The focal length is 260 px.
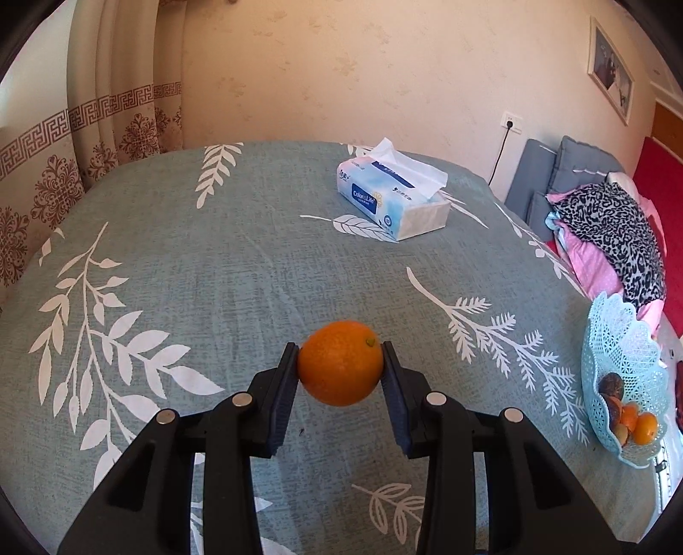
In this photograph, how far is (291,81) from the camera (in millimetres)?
757

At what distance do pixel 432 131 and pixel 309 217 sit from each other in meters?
1.025

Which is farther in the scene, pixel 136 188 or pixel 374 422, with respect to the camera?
pixel 136 188

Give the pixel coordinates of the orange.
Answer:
[341,363]

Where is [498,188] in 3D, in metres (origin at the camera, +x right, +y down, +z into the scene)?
(0.917, -0.524, 1.284)

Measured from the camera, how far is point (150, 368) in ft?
0.467

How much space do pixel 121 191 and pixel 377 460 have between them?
0.455m

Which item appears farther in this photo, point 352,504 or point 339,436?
point 339,436

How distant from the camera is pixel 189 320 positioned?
17.7 cm

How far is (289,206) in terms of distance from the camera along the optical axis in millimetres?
299

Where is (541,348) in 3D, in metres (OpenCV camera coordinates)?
(0.206, 0.072, 0.206)

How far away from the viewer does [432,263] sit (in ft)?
0.871

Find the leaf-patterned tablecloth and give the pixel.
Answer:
[239,274]

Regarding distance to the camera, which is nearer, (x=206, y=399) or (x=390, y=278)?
(x=206, y=399)

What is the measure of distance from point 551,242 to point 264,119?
1.544 meters

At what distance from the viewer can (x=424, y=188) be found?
0.278m

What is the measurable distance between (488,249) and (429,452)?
1.013 ft

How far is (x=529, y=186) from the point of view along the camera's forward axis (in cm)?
115.9

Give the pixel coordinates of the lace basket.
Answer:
(616, 342)

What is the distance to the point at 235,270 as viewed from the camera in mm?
220
